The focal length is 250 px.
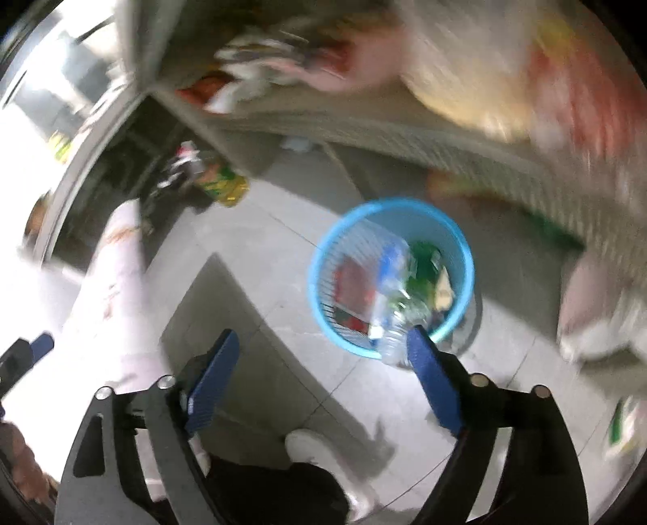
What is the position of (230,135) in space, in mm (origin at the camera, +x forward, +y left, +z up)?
(864, 366, 535)

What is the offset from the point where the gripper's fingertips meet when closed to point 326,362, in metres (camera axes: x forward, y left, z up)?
(0.427, -0.014, -0.188)

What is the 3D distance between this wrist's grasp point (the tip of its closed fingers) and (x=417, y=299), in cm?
21.4

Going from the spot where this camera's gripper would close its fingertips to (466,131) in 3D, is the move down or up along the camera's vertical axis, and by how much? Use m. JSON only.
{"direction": "up", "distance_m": 0.170}

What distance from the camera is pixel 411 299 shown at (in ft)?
0.989

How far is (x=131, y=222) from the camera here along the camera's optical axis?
0.466m

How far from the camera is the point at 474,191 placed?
1.316 ft

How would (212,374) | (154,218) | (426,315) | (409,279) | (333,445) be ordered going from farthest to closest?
(154,218)
(333,445)
(409,279)
(426,315)
(212,374)

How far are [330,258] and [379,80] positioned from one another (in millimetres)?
301

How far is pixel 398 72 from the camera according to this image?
25.9 cm

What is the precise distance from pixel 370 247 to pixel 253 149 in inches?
31.23

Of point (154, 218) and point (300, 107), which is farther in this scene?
point (154, 218)

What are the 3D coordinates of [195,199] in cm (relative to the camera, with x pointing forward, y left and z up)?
(110.2, 62.6, 33.6)

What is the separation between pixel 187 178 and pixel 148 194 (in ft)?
1.342

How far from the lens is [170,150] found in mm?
1117

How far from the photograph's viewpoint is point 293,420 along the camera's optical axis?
528mm

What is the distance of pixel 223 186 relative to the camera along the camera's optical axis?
0.963 metres

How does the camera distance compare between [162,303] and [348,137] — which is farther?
[162,303]

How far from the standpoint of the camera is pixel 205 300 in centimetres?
89.0

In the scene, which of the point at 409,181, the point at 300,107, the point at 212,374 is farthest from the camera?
the point at 409,181

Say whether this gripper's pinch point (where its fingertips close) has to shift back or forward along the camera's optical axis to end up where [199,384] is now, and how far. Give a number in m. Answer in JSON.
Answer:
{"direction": "back", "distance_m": 0.059}

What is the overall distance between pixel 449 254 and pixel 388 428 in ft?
1.206

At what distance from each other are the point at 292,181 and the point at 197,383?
0.917 meters

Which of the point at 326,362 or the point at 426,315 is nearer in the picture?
the point at 426,315

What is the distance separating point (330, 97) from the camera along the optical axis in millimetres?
340

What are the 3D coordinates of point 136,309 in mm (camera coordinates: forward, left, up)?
(258, 243, -56)

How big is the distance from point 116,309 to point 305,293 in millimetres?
483
